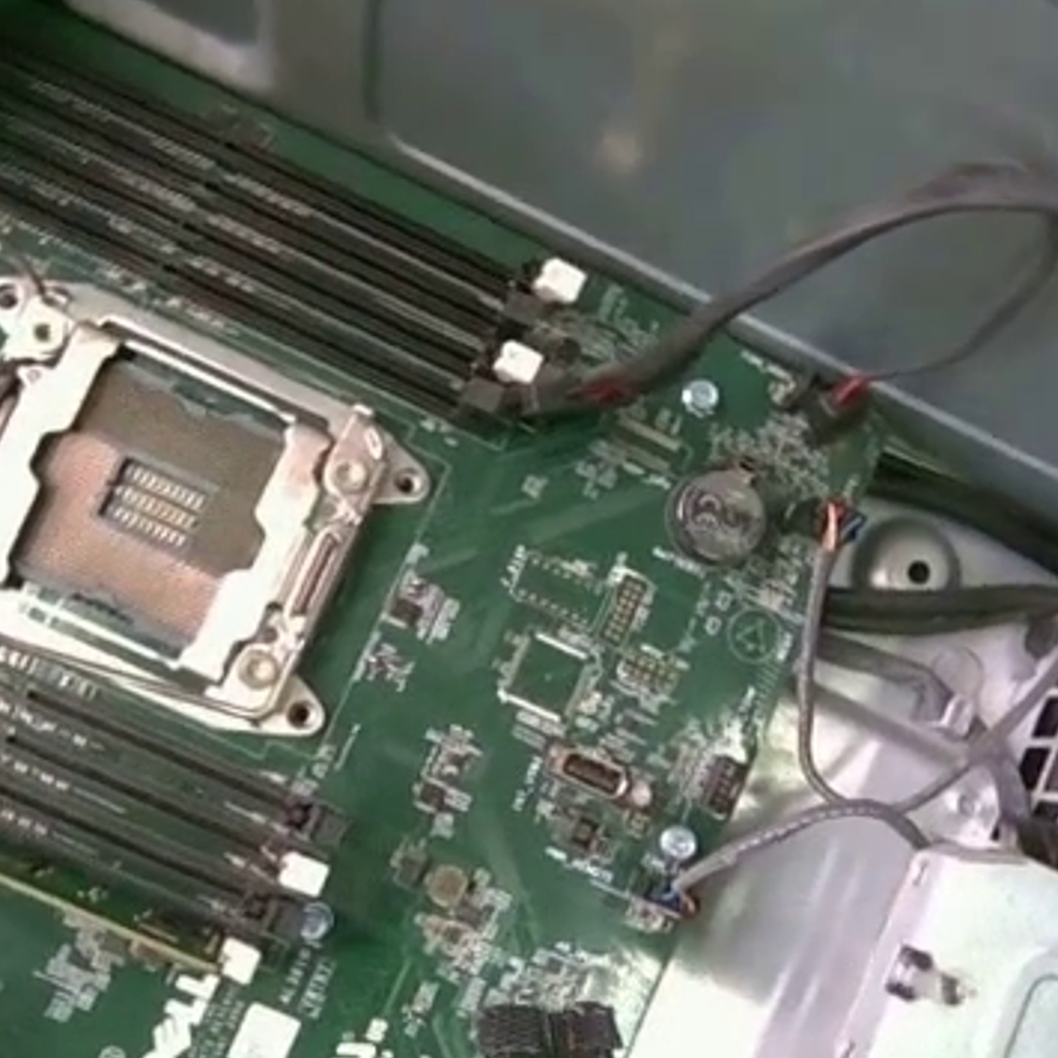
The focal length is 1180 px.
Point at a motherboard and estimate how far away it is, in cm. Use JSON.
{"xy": [111, 698], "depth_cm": 24.9}
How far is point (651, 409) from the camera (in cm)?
26.8
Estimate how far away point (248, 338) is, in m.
0.257
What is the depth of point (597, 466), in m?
0.265
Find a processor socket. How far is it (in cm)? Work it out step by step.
Position in the image: (144, 511)
Opposite edges: (78, 660), (219, 348)
Apparent size = sqrt((219 - 78)^2 + (660 - 348)^2) = 342 px
Real size ≈ 7.4 cm
Distance = focal length * real size / apparent size = 1180 * 7.4 / 342 = 25.5 cm
